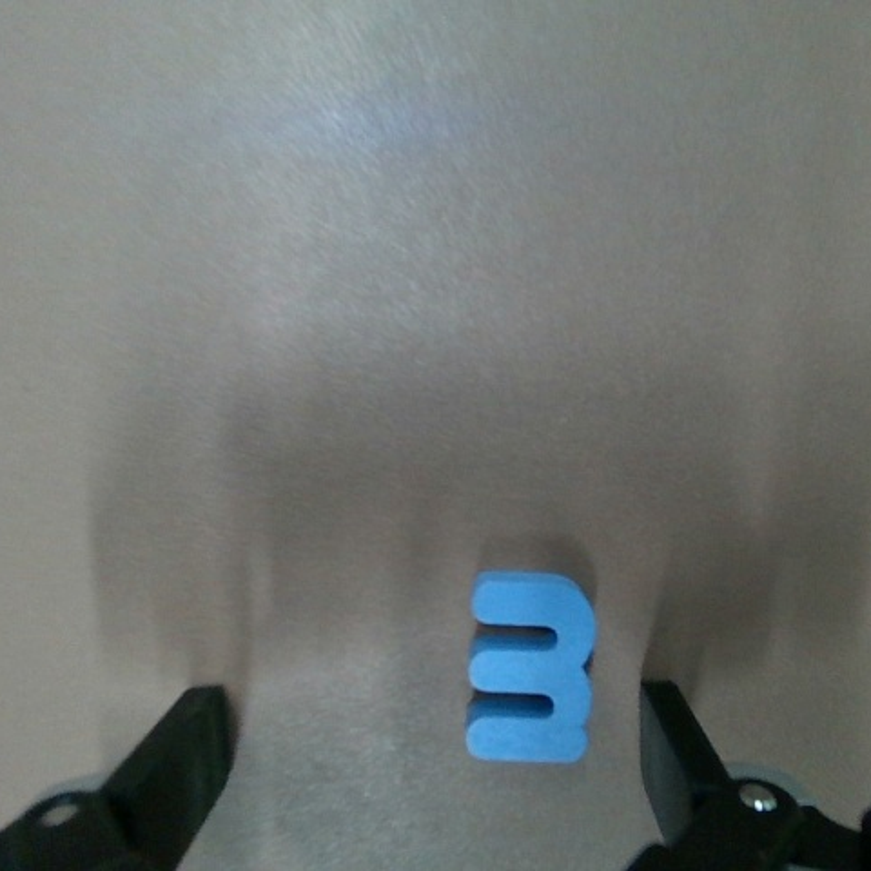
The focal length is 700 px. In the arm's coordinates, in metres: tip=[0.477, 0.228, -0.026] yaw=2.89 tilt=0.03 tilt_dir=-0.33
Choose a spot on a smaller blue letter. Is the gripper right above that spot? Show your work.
Smaller blue letter: pixel (536, 675)
Going straight down, the gripper lands at: (435, 694)
Error right in the image ≈ 0.023 m
Error up in the image ≈ 0.016 m
Image right, in the arm's axes = (cos(yaw), sin(yaw)) = (cos(2.89), sin(2.89)) = (-0.969, 0.249)
Image up, in the arm's axes = (-sin(yaw), cos(yaw)) = (-0.249, -0.969)
Move = error right × image right + error up × image up = 0.023 × (-0.969, 0.249) + 0.016 × (-0.249, -0.969) = (-0.026, -0.010) m
Target = tip + move = (0.477, 0.228) + (-0.026, -0.010) = (0.451, 0.218) m
Distance to move = √((-0.026)² + (-0.010)²) = 0.028 m
Lined up (within 0.02 m)? 0.028 ≥ 0.02, so no
